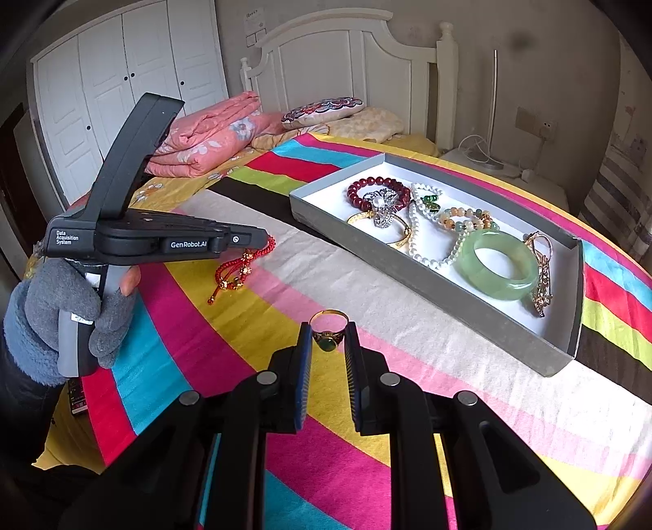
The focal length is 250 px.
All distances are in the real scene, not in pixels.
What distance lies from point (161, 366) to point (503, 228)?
36.0 cm

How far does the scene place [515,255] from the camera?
190 millimetres

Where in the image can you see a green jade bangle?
(499, 265)

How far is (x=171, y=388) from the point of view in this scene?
0.143 metres

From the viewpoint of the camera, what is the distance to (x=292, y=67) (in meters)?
1.134

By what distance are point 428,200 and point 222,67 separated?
2372 millimetres

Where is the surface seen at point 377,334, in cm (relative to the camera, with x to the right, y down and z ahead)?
(3.4, 4.4, 16.5)

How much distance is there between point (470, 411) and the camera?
0.188 ft

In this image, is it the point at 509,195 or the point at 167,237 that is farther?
the point at 509,195

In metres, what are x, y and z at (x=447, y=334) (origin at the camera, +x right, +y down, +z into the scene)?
(0.084, 0.045, 0.157)

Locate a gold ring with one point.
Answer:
(328, 326)

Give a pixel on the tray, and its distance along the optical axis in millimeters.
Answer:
(448,304), 162 millimeters

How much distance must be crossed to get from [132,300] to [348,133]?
0.877m

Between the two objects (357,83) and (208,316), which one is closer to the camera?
(208,316)

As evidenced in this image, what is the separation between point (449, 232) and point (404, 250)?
6.1 cm

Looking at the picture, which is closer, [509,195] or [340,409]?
[340,409]

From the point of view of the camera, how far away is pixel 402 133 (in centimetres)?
97.3

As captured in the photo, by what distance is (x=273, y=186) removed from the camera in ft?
1.134

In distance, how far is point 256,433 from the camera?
2.10 inches

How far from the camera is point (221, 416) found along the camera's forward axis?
2.51 inches

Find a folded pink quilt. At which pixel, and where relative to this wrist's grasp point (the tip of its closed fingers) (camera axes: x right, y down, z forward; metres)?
[208,138], offset (-0.517, -0.603, 0.759)
